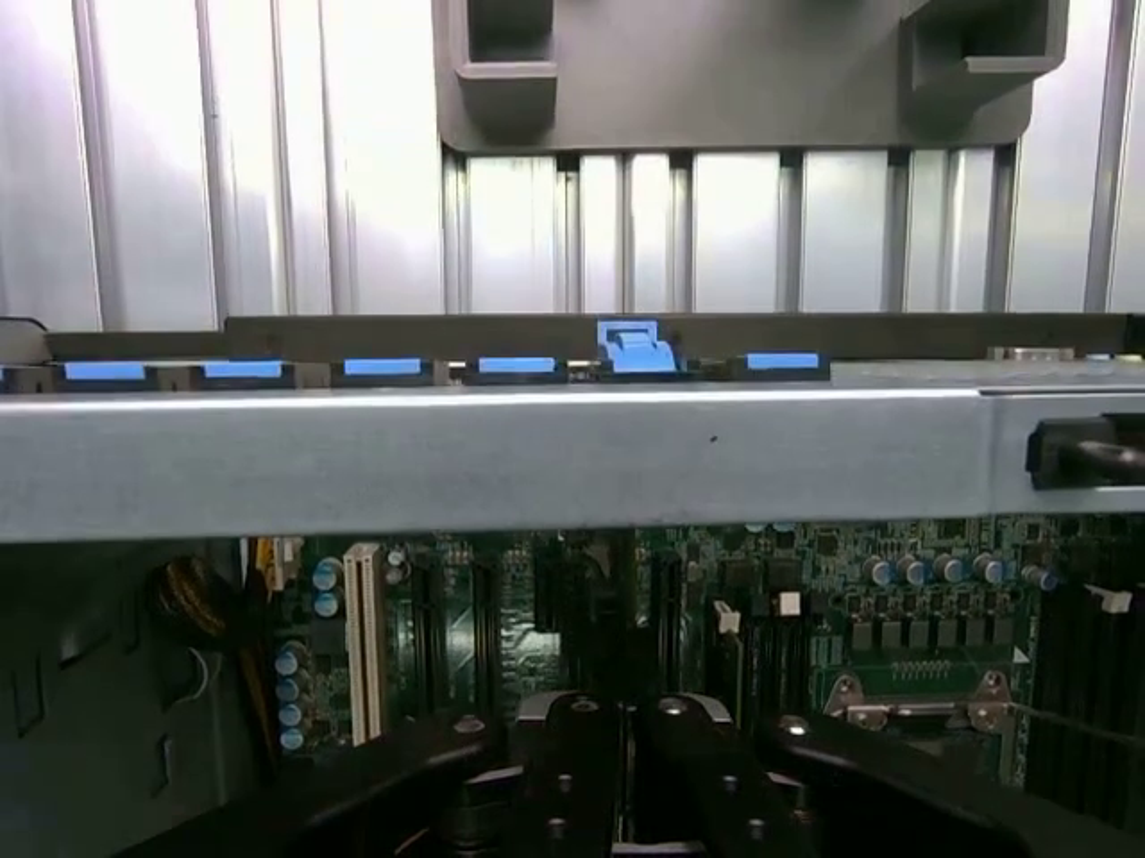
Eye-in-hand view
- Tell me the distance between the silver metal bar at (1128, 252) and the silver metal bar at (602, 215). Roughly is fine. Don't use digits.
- twenty centimetres
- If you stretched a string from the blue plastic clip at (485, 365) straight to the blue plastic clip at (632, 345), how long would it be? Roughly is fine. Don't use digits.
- three centimetres
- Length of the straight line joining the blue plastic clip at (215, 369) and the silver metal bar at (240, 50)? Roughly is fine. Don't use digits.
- nineteen centimetres
